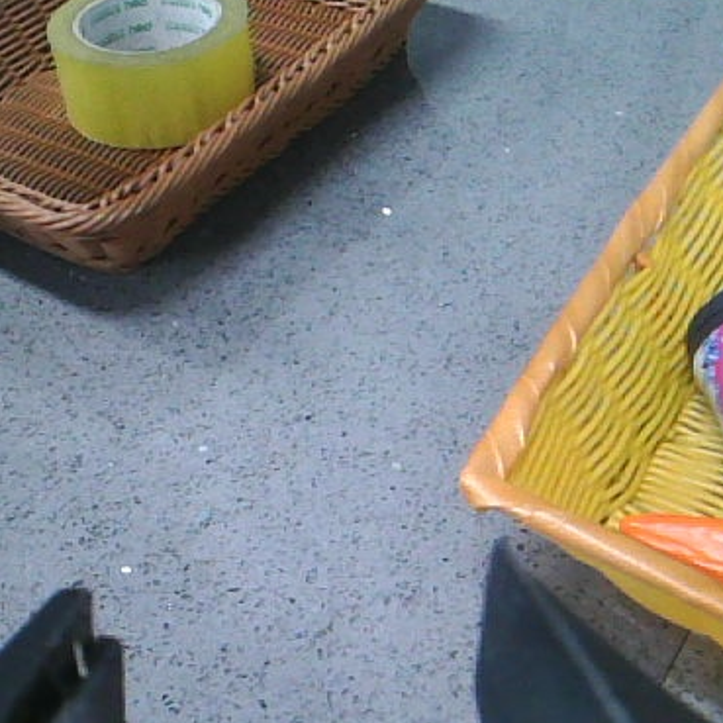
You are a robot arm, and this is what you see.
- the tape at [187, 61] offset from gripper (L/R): left by 0.05 metres
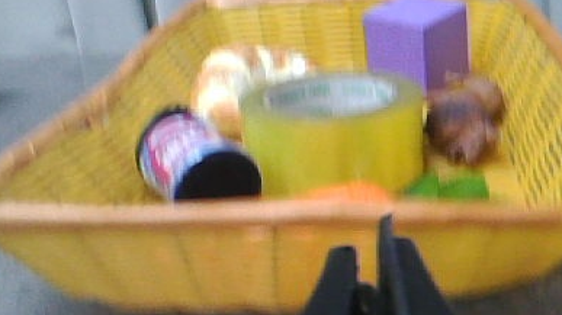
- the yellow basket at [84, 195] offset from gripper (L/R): left by 0.15 metres
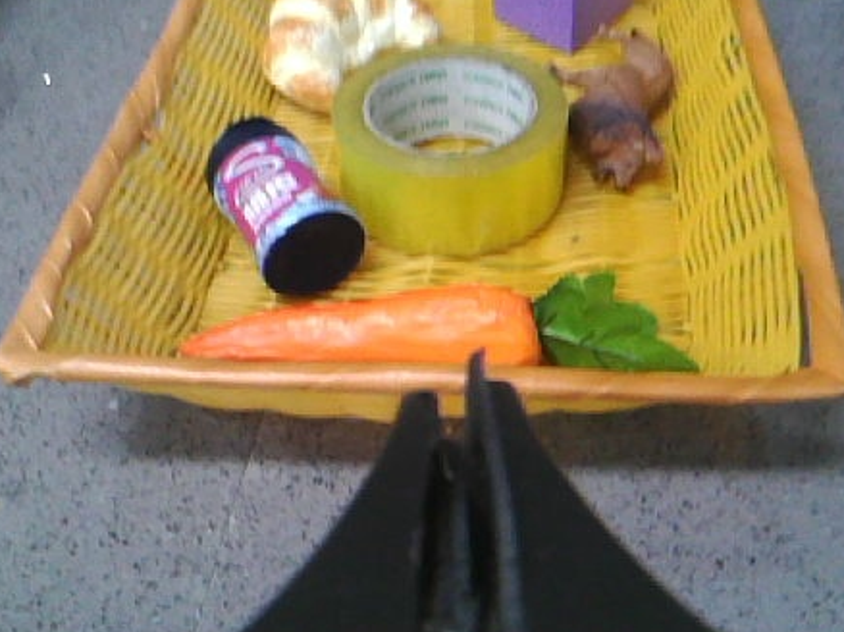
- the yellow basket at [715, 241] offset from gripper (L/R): right by 0.11 metres
